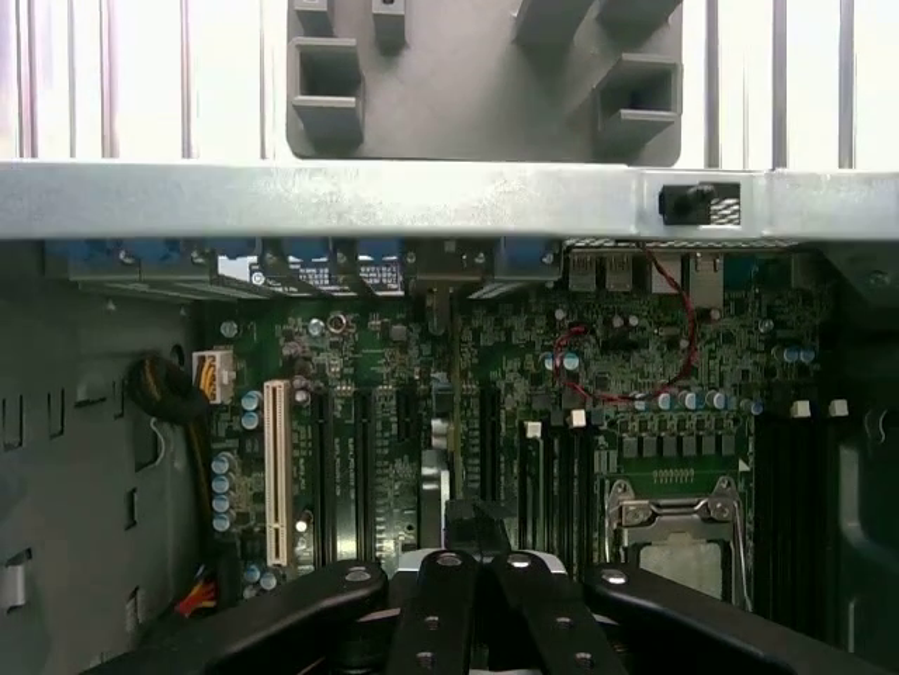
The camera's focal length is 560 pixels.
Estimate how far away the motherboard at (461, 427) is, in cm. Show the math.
True size ≈ 27.4 cm
Edges: (213, 425), (755, 430)
Size in pixels = √((755 - 213)² + (430 - 425)²) = 542 px
Depth = focal length · true size / size in pixels = 560 · 27.4 / 542 = 28.3 cm
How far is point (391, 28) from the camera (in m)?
0.27
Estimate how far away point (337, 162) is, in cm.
12.1
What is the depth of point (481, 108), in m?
0.29
